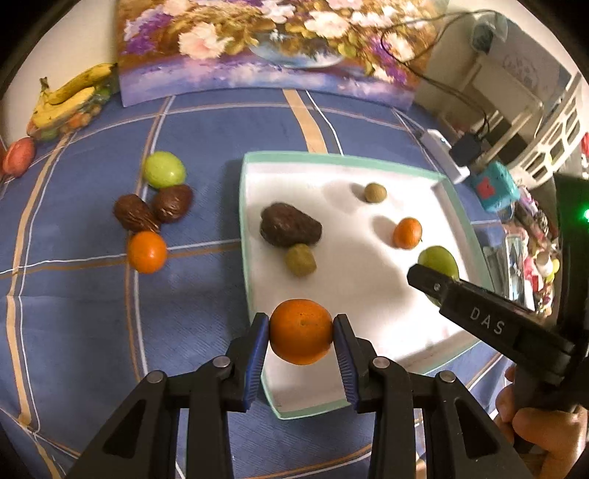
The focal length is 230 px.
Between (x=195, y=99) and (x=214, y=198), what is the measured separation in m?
0.211

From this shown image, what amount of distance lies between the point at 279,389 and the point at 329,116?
0.352m

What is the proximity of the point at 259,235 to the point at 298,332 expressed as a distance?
10.9 centimetres

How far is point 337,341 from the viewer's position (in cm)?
10.3

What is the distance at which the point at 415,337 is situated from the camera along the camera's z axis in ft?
0.634

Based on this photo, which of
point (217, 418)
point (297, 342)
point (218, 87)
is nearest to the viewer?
point (217, 418)

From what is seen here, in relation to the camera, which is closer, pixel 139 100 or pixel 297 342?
pixel 297 342

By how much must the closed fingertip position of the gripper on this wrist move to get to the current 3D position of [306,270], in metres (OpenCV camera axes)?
(0.007, -0.025, 0.047)

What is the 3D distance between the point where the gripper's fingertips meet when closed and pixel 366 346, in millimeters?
53

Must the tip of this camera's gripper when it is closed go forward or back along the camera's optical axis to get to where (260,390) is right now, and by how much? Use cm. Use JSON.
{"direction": "forward", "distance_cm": 2.0}

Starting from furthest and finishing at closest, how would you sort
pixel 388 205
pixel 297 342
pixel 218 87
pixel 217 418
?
pixel 218 87
pixel 388 205
pixel 297 342
pixel 217 418

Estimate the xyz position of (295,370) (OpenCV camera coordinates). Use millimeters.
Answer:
(-1, 88, 162)

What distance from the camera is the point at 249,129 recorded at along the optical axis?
24.6 centimetres

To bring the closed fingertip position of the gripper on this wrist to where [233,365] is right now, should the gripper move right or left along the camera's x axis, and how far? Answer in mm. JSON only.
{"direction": "left", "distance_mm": 23}

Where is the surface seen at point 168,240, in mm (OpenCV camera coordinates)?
(-116, -16, 178)

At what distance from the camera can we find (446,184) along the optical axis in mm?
268

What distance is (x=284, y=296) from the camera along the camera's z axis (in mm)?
182

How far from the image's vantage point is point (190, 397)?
0.179 ft

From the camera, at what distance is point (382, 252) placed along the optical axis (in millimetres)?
220

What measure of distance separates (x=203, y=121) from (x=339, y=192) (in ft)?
0.664

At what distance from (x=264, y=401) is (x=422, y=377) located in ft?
0.413

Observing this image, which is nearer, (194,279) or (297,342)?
(297,342)

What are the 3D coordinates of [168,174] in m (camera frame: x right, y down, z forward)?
(-0.120, -0.078, 0.175)

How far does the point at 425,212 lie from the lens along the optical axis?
0.262 metres

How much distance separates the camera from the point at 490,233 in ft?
0.970

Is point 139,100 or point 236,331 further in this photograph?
point 139,100

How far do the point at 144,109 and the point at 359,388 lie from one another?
41.7 cm
